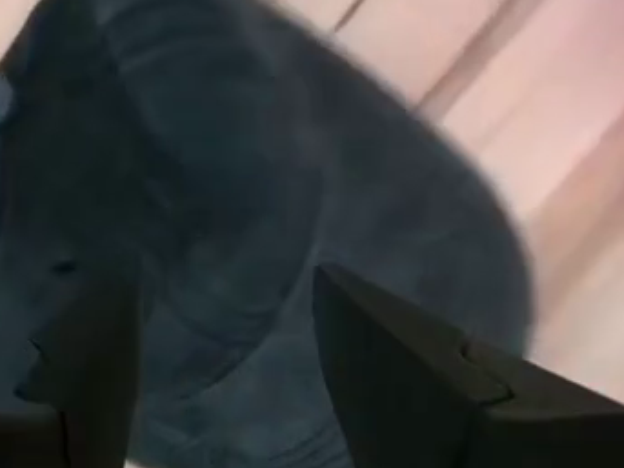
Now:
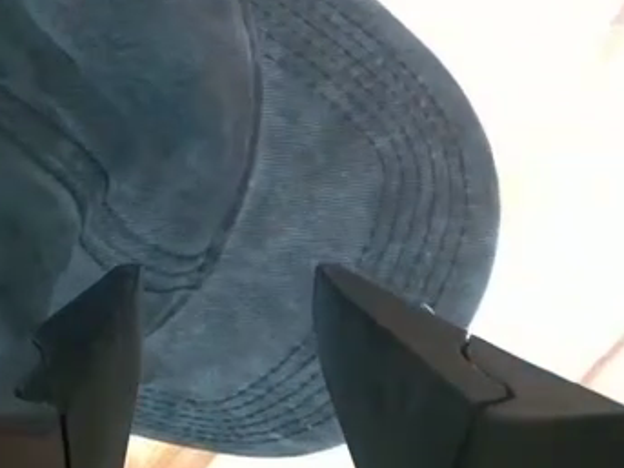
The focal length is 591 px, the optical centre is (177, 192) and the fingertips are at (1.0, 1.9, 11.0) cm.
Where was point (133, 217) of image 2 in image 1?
[207, 278]
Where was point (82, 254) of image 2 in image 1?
[163, 306]
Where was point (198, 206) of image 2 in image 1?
[261, 277]
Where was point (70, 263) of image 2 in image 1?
[152, 313]
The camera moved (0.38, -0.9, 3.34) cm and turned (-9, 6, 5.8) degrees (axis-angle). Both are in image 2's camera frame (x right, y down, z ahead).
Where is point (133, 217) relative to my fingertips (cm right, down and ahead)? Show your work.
Match in image 1: (207, 278)
Lens distortion: small
Corrected for the turn = (207, 278) rotated by (9, -6, -5.8) degrees = (149, 184)
Disparity in y = 184 - 217 = -33 px
Pixels from centre = 184 - 192 = -8 px
Depth = (focal length * move down - pixels from centre * move ahead) / disparity = (591 * (-0.9) - (-8) * 3.34) / (-33) = (-531.9 - (-26.72)) / (-33) = -505.18 / (-33) = 15.3 cm
Right of the camera = (x - centre x) * depth / focal length = (133 - 177) * 15.3 / 591 = -1.1 cm
Down from the camera = (y - centre y) * depth / focal length = (217 - 192) * 15.3 / 591 = 0.6 cm
From the fingertips = (right, down, depth) - fingertips = (-1.1, 0.6, 15.3) - (1.0, 1.9, 11.0) = (-2.1, -1.3, 4.3) cm
Between the fingers? no
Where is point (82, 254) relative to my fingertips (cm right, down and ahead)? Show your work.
Match in image 1: (163, 306)
Lens distortion: small
Corrected for the turn = (163, 306) rotated by (9, -6, -5.8) degrees = (108, 216)
Disparity in y = 216 - 254 = -38 px
Pixels from centre = 216 - 192 = 24 px
Depth = (focal length * move down - pixels from centre * move ahead) / disparity = (591 * (-0.9) - 24 * 3.34) / (-38) = (-531.9 - 80.16) / (-38) = -612.06 / (-38) = 16.1 cm
Right of the camera = (x - centre x) * depth / focal length = (82 - 177) * 16.1 / 591 = -2.6 cm
Down from the camera = (y - centre y) * depth / focal length = (254 - 192) * 16.1 / 591 = 1.7 cm
From the fingertips = (right, down, depth) - fingertips = (-2.6, 1.7, 16.1) - (1.0, 1.9, 11.0) = (-3.6, -0.2, 5.1) cm
Between the fingers? no
